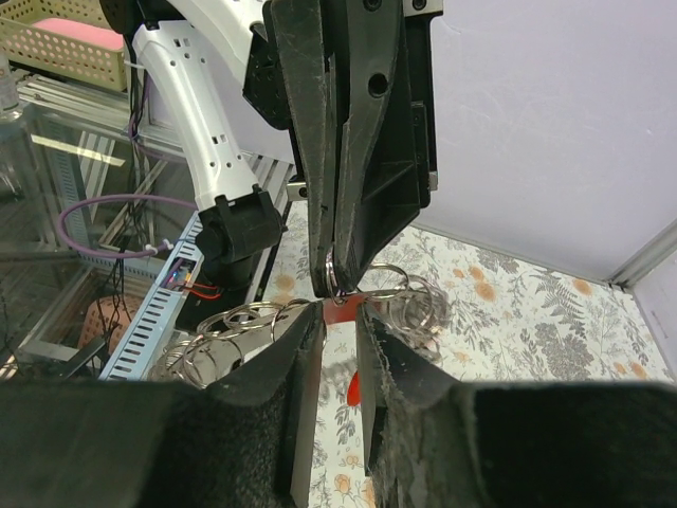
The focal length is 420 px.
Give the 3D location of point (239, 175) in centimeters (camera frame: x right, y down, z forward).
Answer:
(-11.5, -9.4, 46.5)

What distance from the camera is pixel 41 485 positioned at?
0.029m

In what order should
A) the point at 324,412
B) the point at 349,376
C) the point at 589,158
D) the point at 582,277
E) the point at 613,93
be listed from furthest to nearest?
the point at 582,277 → the point at 589,158 → the point at 613,93 → the point at 349,376 → the point at 324,412

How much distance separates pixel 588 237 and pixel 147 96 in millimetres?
871

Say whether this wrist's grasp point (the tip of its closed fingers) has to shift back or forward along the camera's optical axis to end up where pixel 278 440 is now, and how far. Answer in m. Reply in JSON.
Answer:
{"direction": "back", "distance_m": 0.100}

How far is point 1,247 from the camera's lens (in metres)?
0.549

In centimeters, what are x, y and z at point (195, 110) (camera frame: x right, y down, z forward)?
(-15.6, -15.7, 43.7)

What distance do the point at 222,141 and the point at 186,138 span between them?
3.8 cm

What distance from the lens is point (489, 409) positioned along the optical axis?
0.107ft

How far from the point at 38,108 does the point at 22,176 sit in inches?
6.12

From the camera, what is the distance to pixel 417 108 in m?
0.187

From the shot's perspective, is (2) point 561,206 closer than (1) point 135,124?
No

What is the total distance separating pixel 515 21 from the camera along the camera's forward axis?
1.894 feet

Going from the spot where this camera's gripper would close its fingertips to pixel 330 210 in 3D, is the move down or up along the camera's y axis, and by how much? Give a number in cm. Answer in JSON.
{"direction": "up", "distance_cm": 3.6}

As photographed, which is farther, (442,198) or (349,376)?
(442,198)

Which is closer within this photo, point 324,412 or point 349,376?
point 324,412

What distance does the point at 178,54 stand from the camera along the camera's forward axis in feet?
1.388

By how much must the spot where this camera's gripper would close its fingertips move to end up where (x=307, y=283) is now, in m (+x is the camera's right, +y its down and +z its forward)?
(-0.051, 0.017, 0.460)

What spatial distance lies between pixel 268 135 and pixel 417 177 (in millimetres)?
617

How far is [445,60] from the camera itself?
624 mm

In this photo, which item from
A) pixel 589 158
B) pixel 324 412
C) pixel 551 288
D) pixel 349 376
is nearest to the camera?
pixel 324 412

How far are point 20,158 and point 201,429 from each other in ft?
2.686

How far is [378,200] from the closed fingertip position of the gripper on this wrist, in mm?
61

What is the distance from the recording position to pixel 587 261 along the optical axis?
867mm

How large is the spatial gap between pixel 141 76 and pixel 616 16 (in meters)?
0.715

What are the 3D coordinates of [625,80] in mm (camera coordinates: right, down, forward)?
(425, -267, 614)

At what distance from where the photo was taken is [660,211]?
0.761 meters
